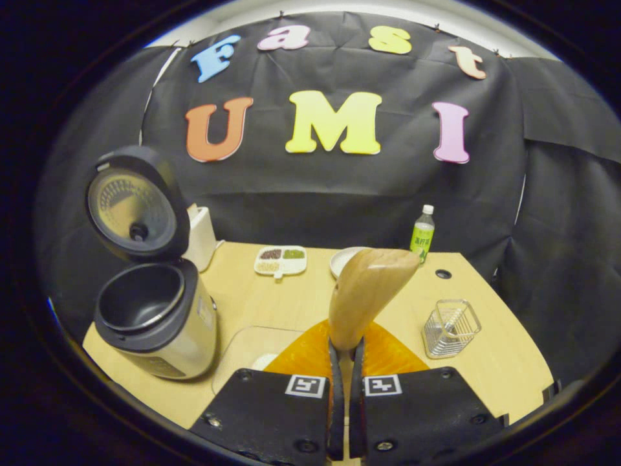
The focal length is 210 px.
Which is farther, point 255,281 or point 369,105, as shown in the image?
point 369,105

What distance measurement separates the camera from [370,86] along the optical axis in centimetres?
60.4

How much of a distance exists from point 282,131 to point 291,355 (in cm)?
80.7

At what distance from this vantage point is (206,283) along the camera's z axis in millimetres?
539

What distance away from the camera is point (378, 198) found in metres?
0.755

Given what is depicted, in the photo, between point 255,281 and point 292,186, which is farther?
point 292,186

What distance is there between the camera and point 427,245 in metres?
0.550

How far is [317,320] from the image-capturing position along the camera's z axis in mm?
414

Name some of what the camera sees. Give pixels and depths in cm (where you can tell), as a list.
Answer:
- green bottle [421, 234]: 54.4 cm
- plate [344, 259]
- clear tub [249, 353]
- cooker [152, 317]
- spoon [367, 294]: 8.5 cm
- wire holder [449, 327]

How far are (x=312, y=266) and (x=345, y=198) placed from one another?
327mm

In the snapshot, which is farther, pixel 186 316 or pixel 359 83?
pixel 359 83

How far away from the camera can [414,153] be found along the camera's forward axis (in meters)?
0.674

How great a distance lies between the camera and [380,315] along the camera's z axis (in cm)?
41.1

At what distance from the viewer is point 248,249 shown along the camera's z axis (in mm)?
737

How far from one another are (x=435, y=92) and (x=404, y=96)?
0.154 metres

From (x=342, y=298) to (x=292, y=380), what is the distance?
4.9cm

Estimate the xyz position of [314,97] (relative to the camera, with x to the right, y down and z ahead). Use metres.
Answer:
(-0.007, -0.602, 0.651)

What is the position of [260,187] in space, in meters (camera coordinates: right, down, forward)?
(-0.201, -0.202, 0.786)
